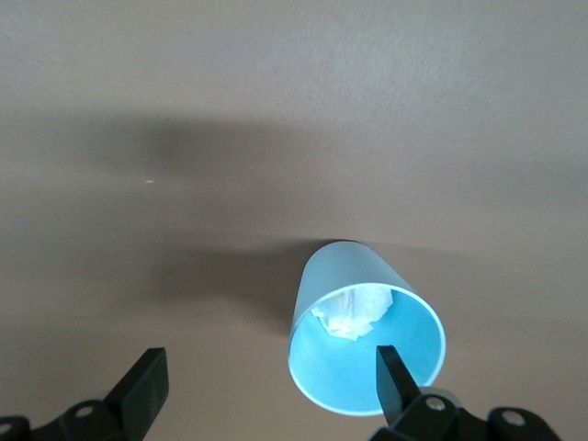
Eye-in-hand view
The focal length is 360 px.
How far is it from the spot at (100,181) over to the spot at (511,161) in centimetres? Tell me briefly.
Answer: The spot at (511,161) lies at a distance from the spot at (100,181) of about 26.2 cm.
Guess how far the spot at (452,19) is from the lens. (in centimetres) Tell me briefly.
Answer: The spot at (452,19) has a depth from the camera of 19.8 cm.
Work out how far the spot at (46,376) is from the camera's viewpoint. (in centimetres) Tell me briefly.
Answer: Along the camera's viewing axis, the spot at (46,376) is 27.5 cm out.
